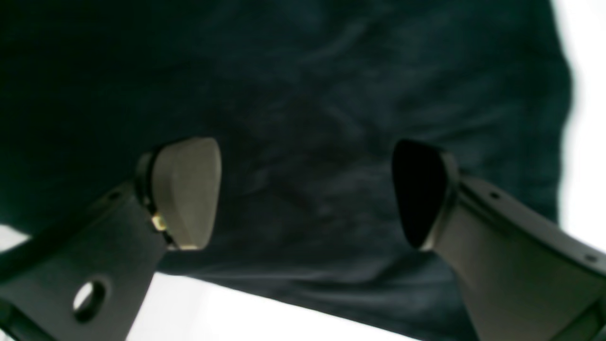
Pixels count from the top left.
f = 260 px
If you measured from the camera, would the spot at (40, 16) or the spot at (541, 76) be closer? The spot at (40, 16)
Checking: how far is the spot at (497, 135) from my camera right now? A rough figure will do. Roughly 21 centimetres
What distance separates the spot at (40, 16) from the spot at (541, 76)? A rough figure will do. Roughly 39 centimetres
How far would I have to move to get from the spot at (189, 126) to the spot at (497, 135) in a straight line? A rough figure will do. Roughly 24 centimetres
